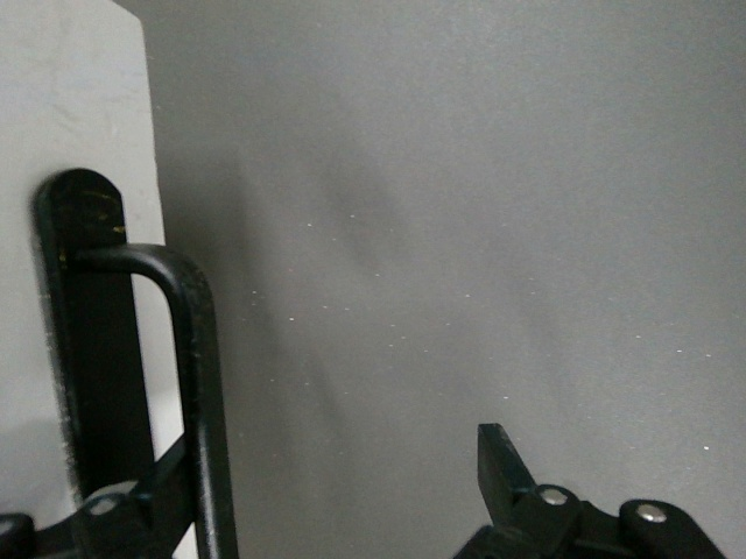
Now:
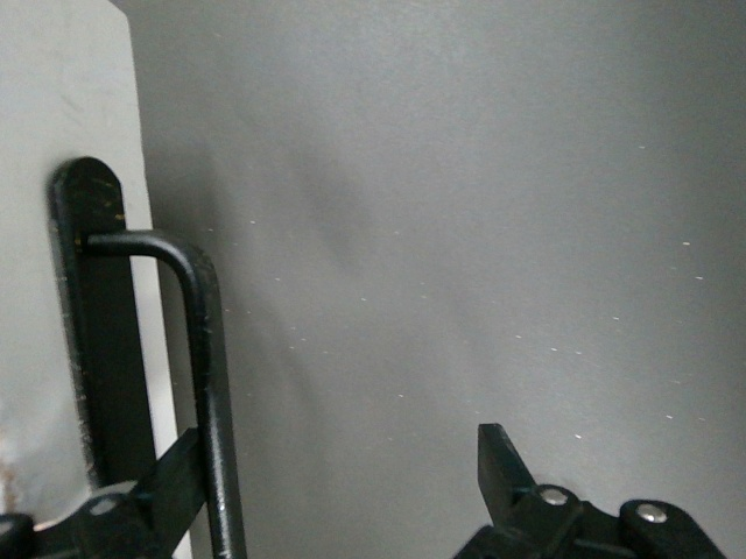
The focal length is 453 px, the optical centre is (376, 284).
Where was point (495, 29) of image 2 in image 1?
[621, 0]
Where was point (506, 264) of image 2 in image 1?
[626, 259]
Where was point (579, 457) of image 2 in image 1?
[709, 472]
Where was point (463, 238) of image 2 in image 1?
[578, 231]
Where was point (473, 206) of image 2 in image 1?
[591, 196]
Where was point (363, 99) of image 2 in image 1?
[470, 85]
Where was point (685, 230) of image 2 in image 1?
out of view
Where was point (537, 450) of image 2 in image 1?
[658, 462]
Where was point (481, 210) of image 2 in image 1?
[600, 200]
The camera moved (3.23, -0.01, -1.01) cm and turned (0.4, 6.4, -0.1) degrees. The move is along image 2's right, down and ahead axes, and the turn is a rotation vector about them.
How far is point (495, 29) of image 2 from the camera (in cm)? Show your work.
Match in image 1: (621, 0)
Lens distortion: small
With the camera's turn undone = (621, 0) rotated by (-0.4, -6.4, 0.1) degrees = (559, 19)
Parallax in x = 559 - 495 = 64 px
Pixels from centre = 559 - 376 = 183 px
Depth = (focal length * move right - pixels from centre * move ahead) / parallax = (453 * 3.23 - 183 * (-1.01)) / 64 = (1463.19 - (-184.83)) / 64 = 1648.02 / 64 = 25.8 cm
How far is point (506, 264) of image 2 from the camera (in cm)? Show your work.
Match in image 1: (626, 259)
Lens distortion: small
With the camera's turn undone = (626, 259) rotated by (-0.4, -6.4, 0.1) degrees = (564, 264)
Parallax in x = 564 - 506 = 58 px
Pixels from centre = 564 - 376 = 188 px
Depth = (focal length * move right - pixels from centre * move ahead) / parallax = (453 * 3.23 - 188 * (-1.01)) / 58 = (1463.19 - (-189.88)) / 58 = 1653.07 / 58 = 28.5 cm
